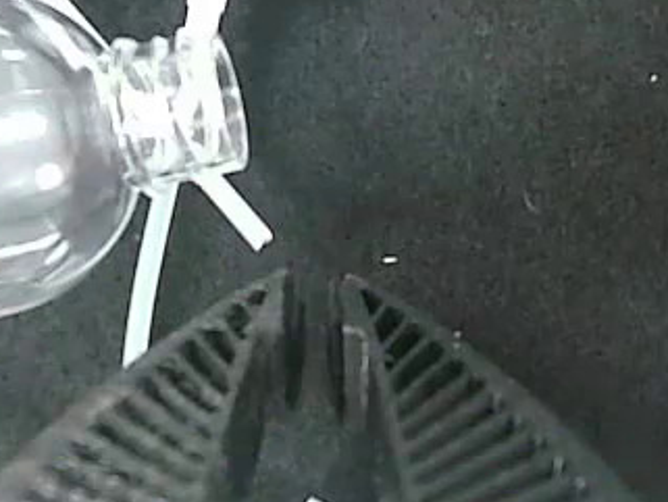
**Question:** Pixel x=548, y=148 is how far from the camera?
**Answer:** 15 centimeters

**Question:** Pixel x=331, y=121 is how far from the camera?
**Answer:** 15 centimeters

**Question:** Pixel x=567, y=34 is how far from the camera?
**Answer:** 15 centimeters

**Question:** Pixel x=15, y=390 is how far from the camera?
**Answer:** 16 centimeters

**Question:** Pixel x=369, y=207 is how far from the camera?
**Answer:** 16 centimeters

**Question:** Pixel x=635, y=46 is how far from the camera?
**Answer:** 15 centimeters

